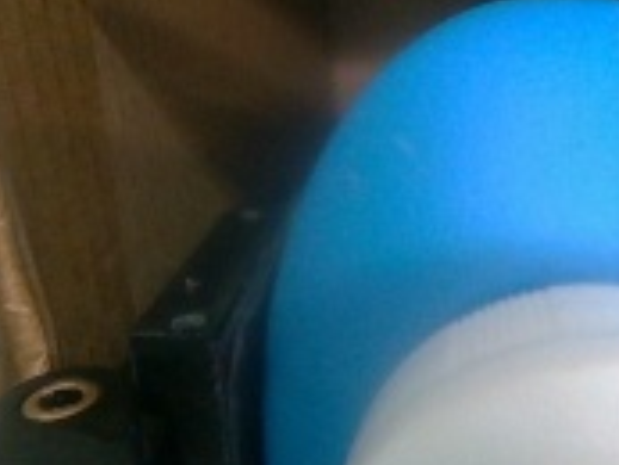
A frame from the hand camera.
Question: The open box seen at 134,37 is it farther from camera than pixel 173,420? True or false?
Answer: True

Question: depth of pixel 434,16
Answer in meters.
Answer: 0.217 m from the camera.

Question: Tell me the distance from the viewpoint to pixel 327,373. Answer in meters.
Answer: Pixel 327,373 sits about 0.076 m away.

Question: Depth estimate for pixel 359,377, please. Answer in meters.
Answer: 0.074 m or so.

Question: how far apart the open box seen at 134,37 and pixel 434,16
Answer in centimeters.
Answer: About 13.0 cm apart.

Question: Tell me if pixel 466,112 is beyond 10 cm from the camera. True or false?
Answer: False

